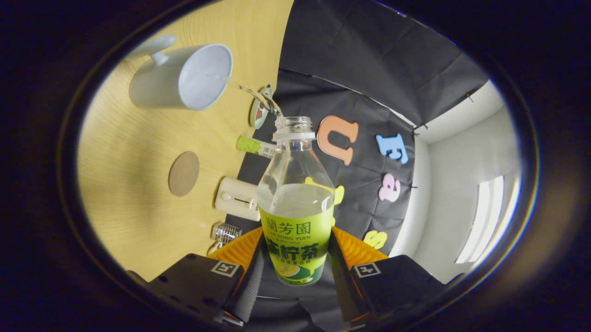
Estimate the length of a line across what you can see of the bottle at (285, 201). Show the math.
Physical size ≈ 5.7 cm
Opposite edges: (258, 201), (333, 201)
Apparent size = 333 − 258 = 75 px
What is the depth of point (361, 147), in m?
0.916
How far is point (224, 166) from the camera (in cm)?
47.4
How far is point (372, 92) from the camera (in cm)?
87.4
